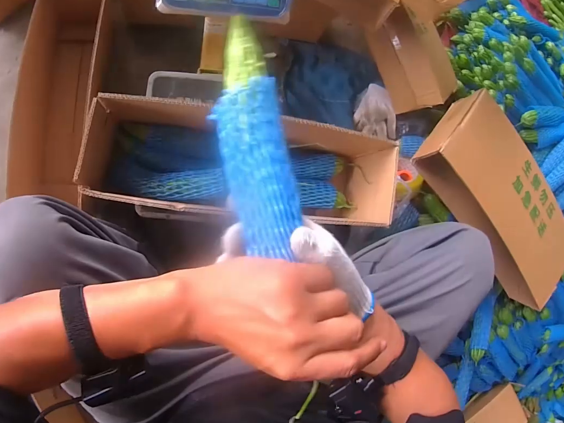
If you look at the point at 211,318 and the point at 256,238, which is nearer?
the point at 211,318

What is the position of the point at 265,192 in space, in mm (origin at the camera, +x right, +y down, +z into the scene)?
(-13, -16, 277)

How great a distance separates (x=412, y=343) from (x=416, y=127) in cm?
72.1

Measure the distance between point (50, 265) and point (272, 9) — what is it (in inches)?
20.67

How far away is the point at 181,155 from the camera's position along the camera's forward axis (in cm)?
59.6

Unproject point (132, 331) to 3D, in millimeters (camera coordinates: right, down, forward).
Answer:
(-107, 92, 218)

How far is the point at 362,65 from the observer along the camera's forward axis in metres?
0.883

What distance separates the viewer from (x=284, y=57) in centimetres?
82.1

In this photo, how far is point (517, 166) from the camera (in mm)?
615

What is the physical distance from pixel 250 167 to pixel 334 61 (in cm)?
71.4

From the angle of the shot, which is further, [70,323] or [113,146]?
[113,146]

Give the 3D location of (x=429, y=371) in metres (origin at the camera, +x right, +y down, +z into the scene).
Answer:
(0.185, 0.191, 0.339)

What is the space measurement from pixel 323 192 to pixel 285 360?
532 millimetres

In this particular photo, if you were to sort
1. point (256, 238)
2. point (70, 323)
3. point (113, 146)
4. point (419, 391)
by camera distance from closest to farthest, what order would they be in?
point (70, 323), point (256, 238), point (419, 391), point (113, 146)

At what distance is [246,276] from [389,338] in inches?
7.98

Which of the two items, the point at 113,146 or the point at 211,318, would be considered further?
the point at 113,146

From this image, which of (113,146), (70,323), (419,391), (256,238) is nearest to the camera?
(70,323)

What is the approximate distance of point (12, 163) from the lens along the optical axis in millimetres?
478

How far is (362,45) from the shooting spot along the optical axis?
0.873 meters

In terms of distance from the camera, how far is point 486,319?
31.57 inches

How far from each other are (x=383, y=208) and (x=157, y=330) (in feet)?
1.625

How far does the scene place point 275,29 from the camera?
80.5 centimetres

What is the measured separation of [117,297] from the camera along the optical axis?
0.732 ft
